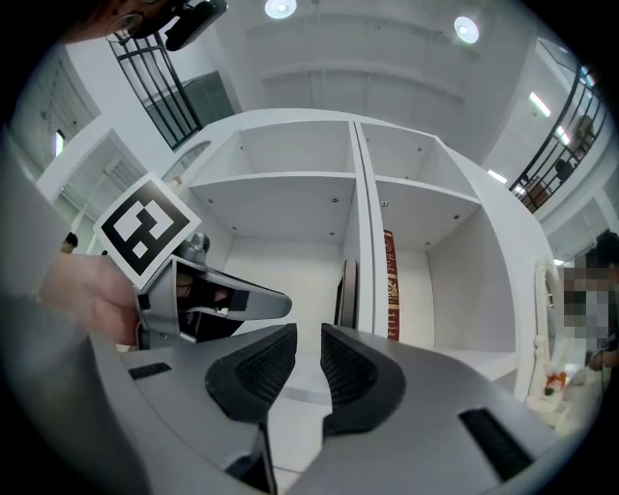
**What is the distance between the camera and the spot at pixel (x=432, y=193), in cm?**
approximately 22.2 centimetres

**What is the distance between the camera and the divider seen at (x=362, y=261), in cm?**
approximately 17.1 centimetres

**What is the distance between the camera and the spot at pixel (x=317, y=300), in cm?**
approximately 38.6 centimetres

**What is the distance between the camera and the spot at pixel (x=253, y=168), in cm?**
approximately 56.8 centimetres

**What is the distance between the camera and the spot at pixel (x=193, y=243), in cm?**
approximately 12.6 centimetres

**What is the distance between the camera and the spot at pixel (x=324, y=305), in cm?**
approximately 37.9 centimetres

